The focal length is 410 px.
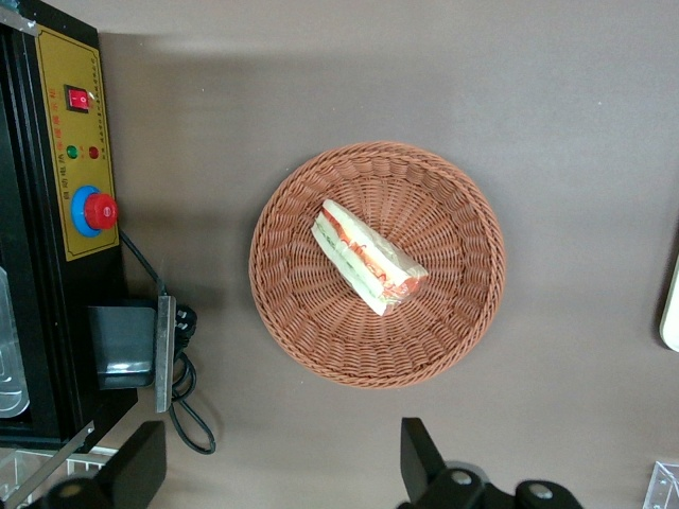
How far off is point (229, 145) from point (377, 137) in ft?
0.595

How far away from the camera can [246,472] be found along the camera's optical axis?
61.7cm

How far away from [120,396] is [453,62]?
0.600 meters

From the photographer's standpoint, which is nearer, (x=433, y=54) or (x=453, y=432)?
(x=433, y=54)

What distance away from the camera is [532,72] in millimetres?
465

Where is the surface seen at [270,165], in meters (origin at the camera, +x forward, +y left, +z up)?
(0.509, 0.090, 0.116)

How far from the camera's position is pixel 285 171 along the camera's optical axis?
1.669 feet

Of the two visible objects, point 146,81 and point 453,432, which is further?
point 453,432

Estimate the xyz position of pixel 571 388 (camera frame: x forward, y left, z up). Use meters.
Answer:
(0.550, -0.308, -0.173)

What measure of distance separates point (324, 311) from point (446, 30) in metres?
0.361

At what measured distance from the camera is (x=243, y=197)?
52.0cm

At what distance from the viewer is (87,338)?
48.0cm

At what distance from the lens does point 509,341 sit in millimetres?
540

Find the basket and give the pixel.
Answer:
[467, 318]

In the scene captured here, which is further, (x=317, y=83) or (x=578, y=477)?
(x=578, y=477)

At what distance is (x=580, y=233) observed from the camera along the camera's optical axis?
502 mm

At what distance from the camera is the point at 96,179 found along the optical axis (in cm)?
48.2

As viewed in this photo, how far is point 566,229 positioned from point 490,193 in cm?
10.4
